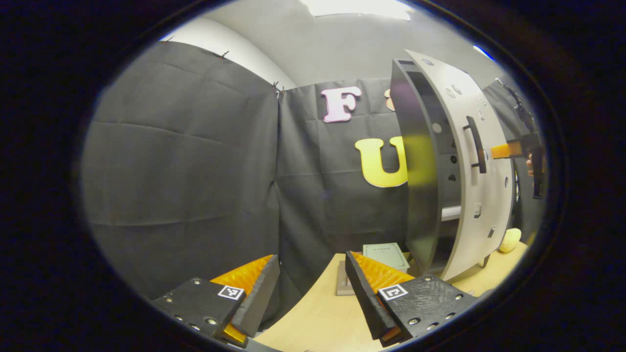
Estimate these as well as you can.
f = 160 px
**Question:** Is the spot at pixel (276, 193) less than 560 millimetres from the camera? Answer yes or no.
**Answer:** no

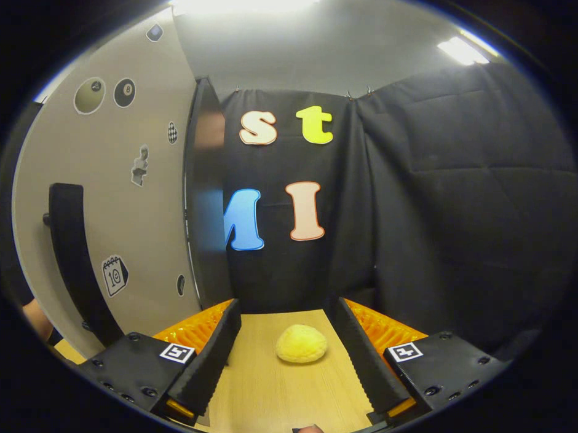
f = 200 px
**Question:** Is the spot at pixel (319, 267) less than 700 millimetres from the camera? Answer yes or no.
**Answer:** no

